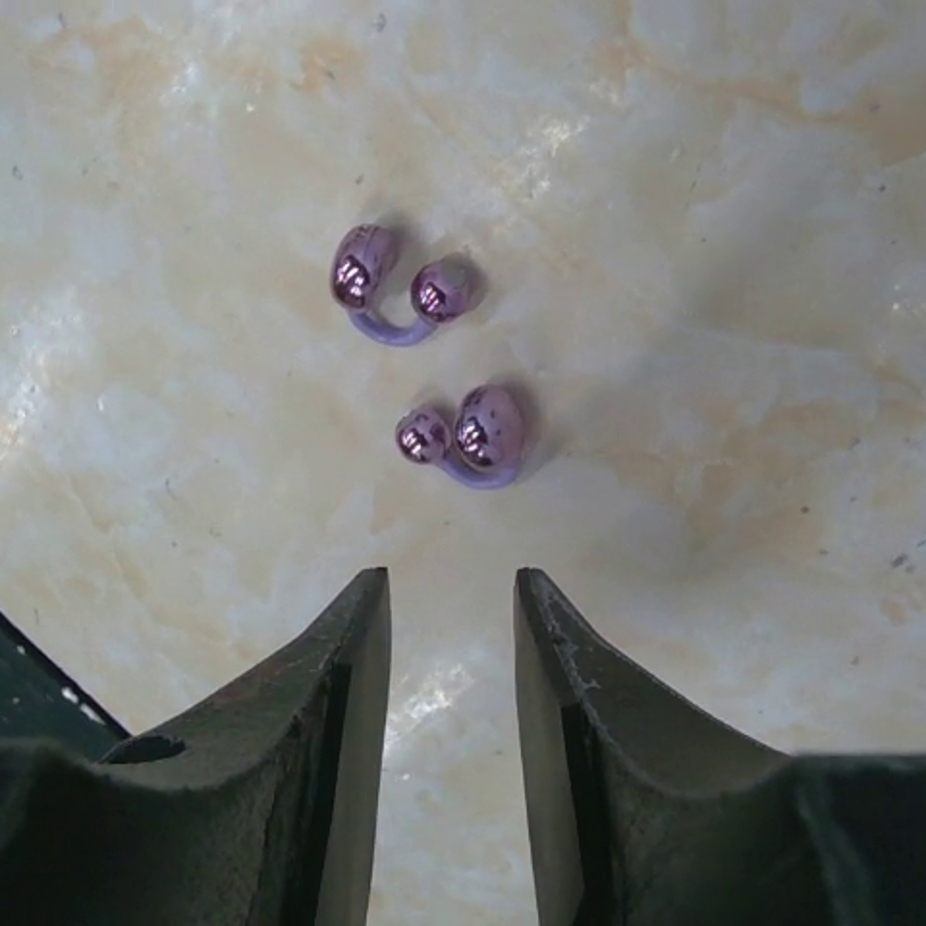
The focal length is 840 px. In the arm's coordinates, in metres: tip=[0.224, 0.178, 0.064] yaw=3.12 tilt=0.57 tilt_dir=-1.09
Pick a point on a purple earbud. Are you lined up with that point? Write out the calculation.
Purple earbud: pixel (477, 444)
Spot straight below the gripper: (520, 481)
Gap right in the picture ≈ -0.006 m
Gap up in the picture ≈ 0.014 m
Picture right, in the arm's axes = (cos(yaw), sin(yaw)) = (cos(3.12), sin(3.12)) = (-1.000, 0.022)
Picture up, in the arm's axes = (-sin(yaw), cos(yaw)) = (-0.022, -1.000)
Move = gap right · picture right + gap up · picture up = -0.006 · (-1.000, 0.022) + 0.014 · (-0.022, -1.000) = (0.006, -0.014) m
Target = tip + move = (0.224, 0.178) + (0.006, -0.014) = (0.230, 0.164) m
Length of the move = √(0.006² + (-0.014)²) = 0.015 m
Lined up (within 0.02 m)? 0.015 < 0.02, so yes
